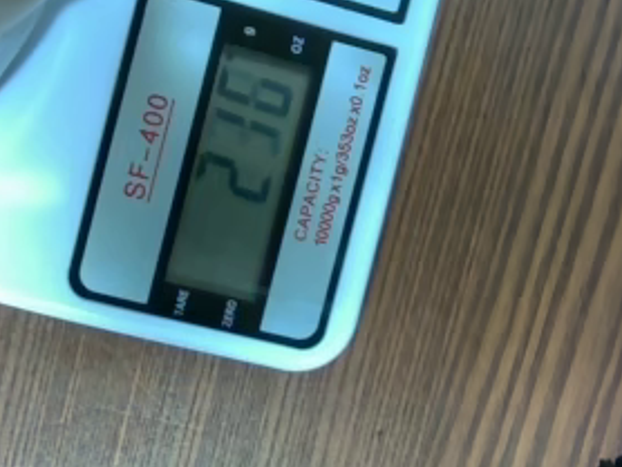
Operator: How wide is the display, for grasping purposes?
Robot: 2.0 centimetres
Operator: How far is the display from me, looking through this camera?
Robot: 15.4 centimetres
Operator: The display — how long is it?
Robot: 5.1 centimetres
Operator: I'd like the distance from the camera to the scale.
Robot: 15.2 centimetres
